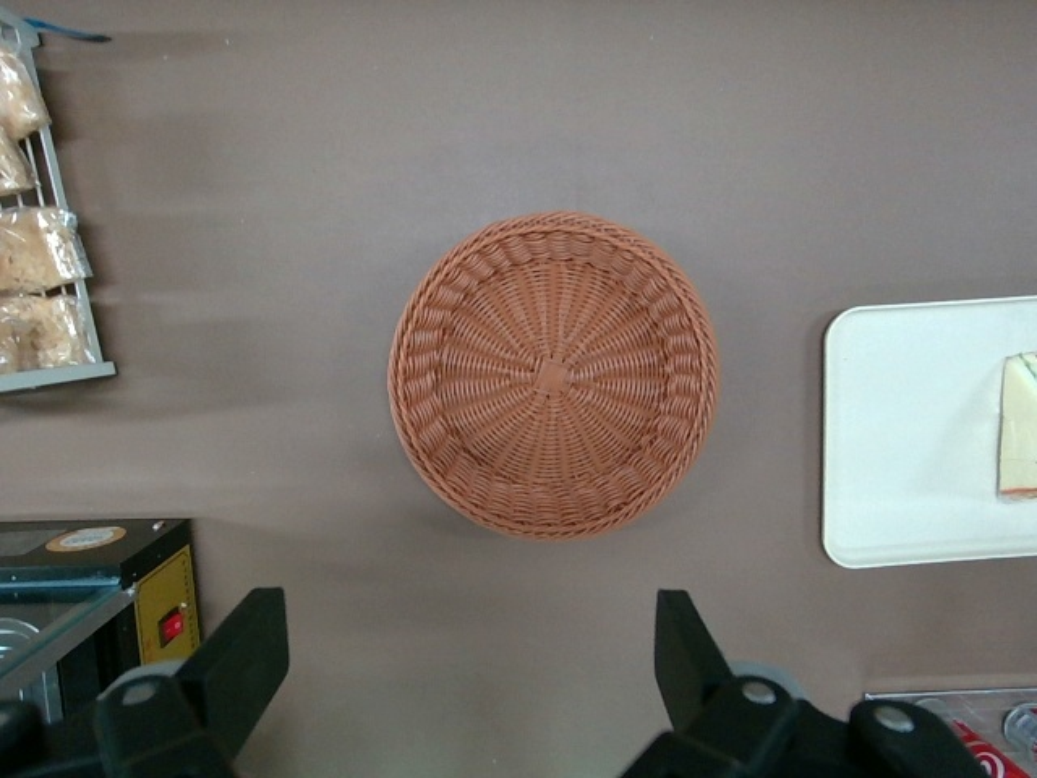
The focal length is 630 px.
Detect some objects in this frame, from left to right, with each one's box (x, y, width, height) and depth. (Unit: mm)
- gray wire rack: [0, 8, 115, 384], 569 mm
- plastic-wrapped bread: [0, 207, 89, 86], 547 mm
- plastic-wrapped bread: [0, 295, 96, 75], 555 mm
- black and yellow machine: [0, 519, 203, 204], 480 mm
- plastic-wrapped bread: [0, 319, 19, 55], 547 mm
- round wicker basket: [389, 212, 329, 328], 602 mm
- white rectangular tray: [823, 297, 214, 270], 622 mm
- white rectangular tray: [864, 689, 173, 87], 672 mm

